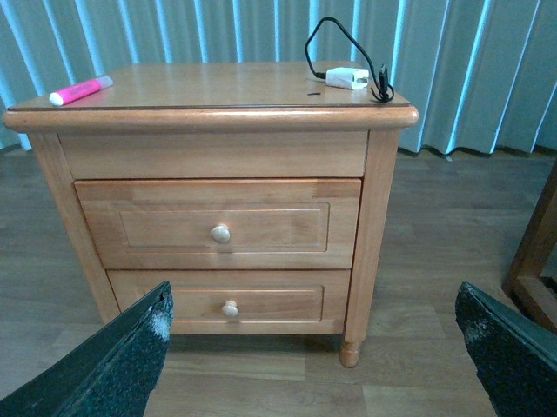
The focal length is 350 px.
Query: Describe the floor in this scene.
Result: The floor is greyish brown and looks like wooden planks.
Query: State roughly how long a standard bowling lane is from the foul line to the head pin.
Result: It is about 18.3 metres, or 60 feet, long.
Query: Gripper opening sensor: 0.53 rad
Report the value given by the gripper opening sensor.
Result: 0.53 rad
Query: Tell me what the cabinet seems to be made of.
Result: It seems to be made of light-coloured wood.
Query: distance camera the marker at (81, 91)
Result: 44.5 cm.
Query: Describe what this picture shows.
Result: A light wooden cabinet with two round-knobbed drawers stands on a wood-look floor in front of a pale blue curtain, with a pink and white marker and a small white device with a black cable on top, and dark gripper fingers at the lower edges.
